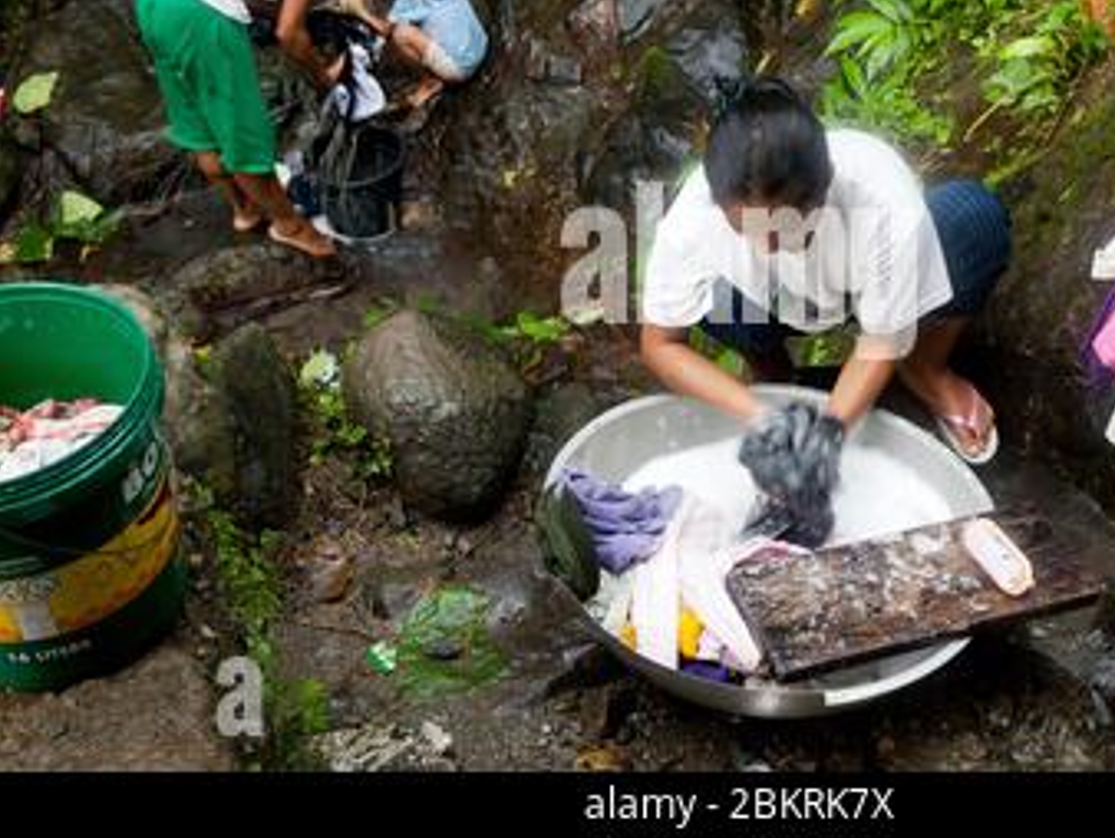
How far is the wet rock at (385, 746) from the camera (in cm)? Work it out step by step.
Edges: (314, 746), (454, 744)
Physical size ~ 38.7 cm
Size in pixels = sqrt((454 - 314)**2 + (746 - 744)**2) = 140 px
Focal length ~ 1490 px
Depth = focal length * physical size / size in pixels = 1490 * 38.7 / 140 = 411.9 cm
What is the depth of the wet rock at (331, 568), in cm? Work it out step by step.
Edges: (328, 540), (328, 603)
Physical size ~ 20.6 cm
Size in pixels = 603 - 540 = 63 px
Depth = focal length * physical size / size in pixels = 1490 * 20.6 / 63 = 487.2 cm
